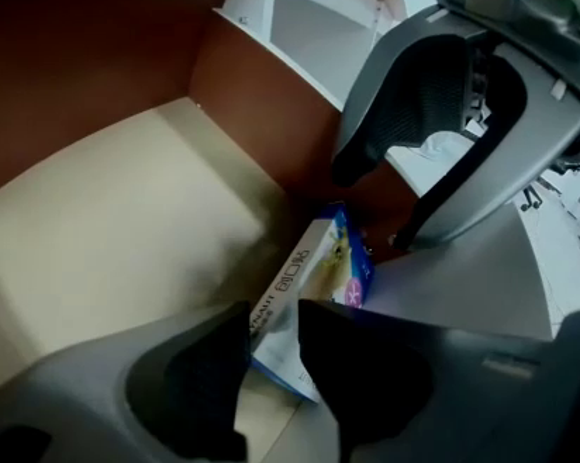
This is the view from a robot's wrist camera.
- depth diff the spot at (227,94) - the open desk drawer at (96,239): 5.5 cm
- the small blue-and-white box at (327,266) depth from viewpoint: 15.6 cm
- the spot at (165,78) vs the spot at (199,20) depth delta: 3.0 cm
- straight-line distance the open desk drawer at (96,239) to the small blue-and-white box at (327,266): 16.4 cm
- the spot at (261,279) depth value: 17.1 cm
